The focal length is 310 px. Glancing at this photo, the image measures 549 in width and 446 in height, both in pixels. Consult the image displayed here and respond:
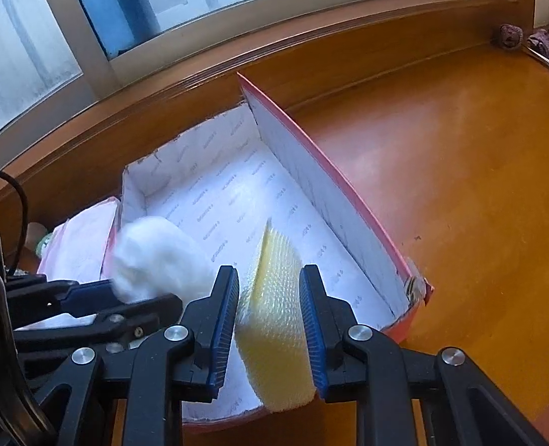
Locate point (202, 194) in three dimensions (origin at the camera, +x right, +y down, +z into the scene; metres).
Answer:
(-0.076, -0.029, 0.320)

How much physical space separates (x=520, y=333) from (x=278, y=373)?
175mm

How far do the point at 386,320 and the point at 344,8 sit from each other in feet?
1.424

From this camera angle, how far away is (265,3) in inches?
14.37

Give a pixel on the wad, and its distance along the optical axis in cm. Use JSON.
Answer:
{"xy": [157, 260], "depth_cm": 16.0}

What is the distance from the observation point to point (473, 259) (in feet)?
0.668

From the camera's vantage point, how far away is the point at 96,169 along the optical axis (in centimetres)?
34.2

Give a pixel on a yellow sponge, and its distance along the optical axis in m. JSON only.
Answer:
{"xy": [275, 336], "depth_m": 0.116}

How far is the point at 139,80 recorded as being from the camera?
0.376 metres

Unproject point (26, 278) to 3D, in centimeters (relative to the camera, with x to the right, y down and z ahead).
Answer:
(-15.1, 3.8, 14.3)

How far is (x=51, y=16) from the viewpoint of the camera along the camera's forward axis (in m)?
0.340

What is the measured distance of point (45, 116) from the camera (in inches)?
14.76

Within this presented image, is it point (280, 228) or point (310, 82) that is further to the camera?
point (310, 82)

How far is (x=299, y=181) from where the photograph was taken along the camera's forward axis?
0.281 meters

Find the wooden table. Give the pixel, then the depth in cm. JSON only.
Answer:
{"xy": [496, 210], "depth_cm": 22.1}

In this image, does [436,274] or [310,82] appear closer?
[436,274]

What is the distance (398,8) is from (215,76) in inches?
11.37

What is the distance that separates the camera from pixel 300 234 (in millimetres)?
257

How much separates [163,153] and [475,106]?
1.259ft
